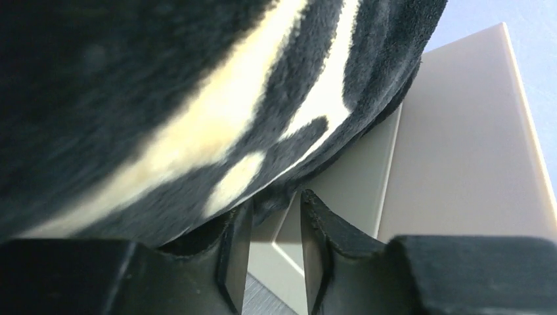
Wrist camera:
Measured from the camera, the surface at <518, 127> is 16.8 centimeters away.
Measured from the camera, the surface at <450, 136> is 19.4 centimeters away.
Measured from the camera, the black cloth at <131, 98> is 4.2 centimeters away.
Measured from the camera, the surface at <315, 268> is 8.2 centimeters away.
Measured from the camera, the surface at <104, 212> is 5.4 centimeters away.
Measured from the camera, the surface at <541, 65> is 62.3 centimeters away.
